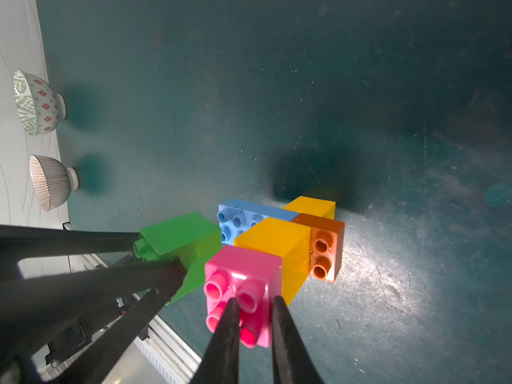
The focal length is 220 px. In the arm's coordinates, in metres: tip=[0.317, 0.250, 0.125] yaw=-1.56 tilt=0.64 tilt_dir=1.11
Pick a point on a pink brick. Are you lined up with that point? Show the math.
Pink brick: at (242, 272)
Going straight down, the gripper lands at: (249, 311)
Error right in the image ≈ -0.003 m
Error up in the image ≈ 0.018 m
Image right, in the arm's axes = (cos(yaw), sin(yaw)) = (cos(-1.56), sin(-1.56)) = (0.011, -1.000)
Image up, in the arm's axes = (-sin(yaw), cos(yaw)) = (1.000, 0.011)
Move = error right × image right + error up × image up = -0.003 × (0.011, -1.000) + 0.018 × (1.000, 0.011) = (0.018, 0.003) m
Target = tip + move = (0.317, 0.250) + (0.018, 0.003) = (0.335, 0.253) m
Distance to move = √(0.018² + 0.003²) = 0.018 m
Lined up (within 0.02 m)? 0.018 < 0.02, so yes
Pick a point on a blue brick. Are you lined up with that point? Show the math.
Blue brick: at (239, 214)
Going straight down, the gripper lands at: (249, 311)
Error right in the image ≈ -0.045 m
Error up in the image ≈ 0.020 m
Image right, in the arm's axes = (cos(yaw), sin(yaw)) = (cos(-1.56), sin(-1.56)) = (0.011, -1.000)
Image up, in the arm's axes = (-sin(yaw), cos(yaw)) = (1.000, 0.011)
Move = error right × image right + error up × image up = -0.045 × (0.011, -1.000) + 0.020 × (1.000, 0.011) = (0.020, 0.045) m
Target = tip + move = (0.317, 0.250) + (0.020, 0.045) = (0.337, 0.295) m
Distance to move = √(0.020² + 0.045²) = 0.049 m
Lined up (within 0.02 m)? 0.049 ≥ 0.02, so no
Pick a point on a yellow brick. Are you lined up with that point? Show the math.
Yellow brick: at (278, 237)
Going straight down, the gripper lands at: (249, 311)
Error right in the image ≈ -0.003 m
Error up in the image ≈ 0.021 m
Image right, in the arm's axes = (cos(yaw), sin(yaw)) = (cos(-1.56), sin(-1.56)) = (0.011, -1.000)
Image up, in the arm's axes = (-sin(yaw), cos(yaw)) = (1.000, 0.011)
Move = error right × image right + error up × image up = -0.003 × (0.011, -1.000) + 0.021 × (1.000, 0.011) = (0.021, 0.003) m
Target = tip + move = (0.317, 0.250) + (0.021, 0.003) = (0.338, 0.253) m
Distance to move = √(0.021² + 0.003²) = 0.021 m
Lined up (within 0.02 m)? 0.021 ≥ 0.02, so no
